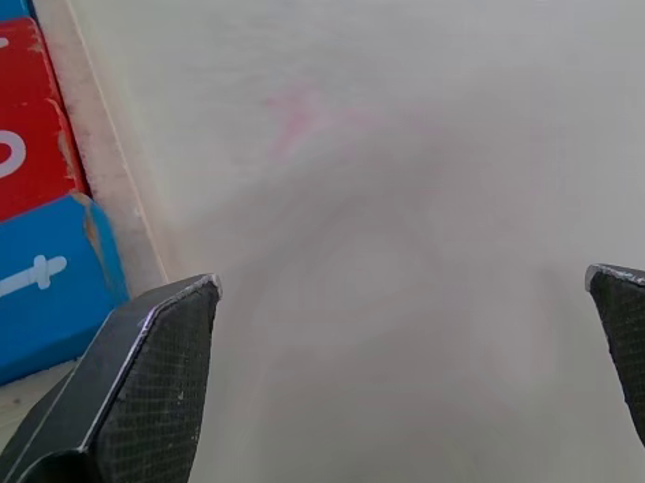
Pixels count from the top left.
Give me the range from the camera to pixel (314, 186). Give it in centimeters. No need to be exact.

13

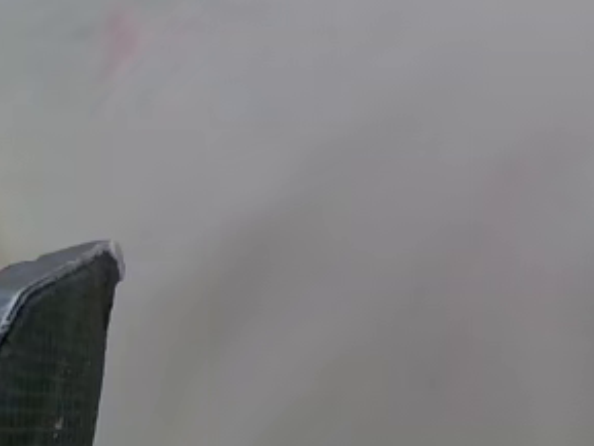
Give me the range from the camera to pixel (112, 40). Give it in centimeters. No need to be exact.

19

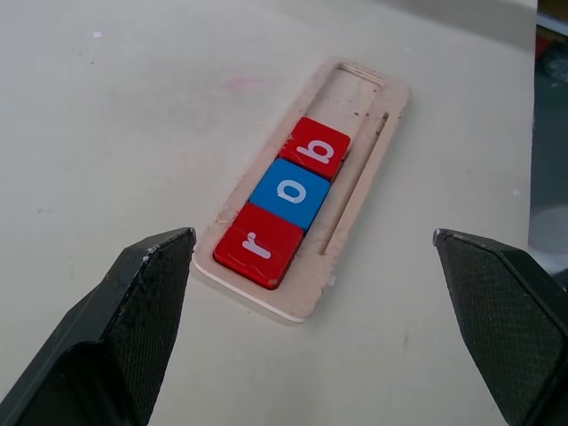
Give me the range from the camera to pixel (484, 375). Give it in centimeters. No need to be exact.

8

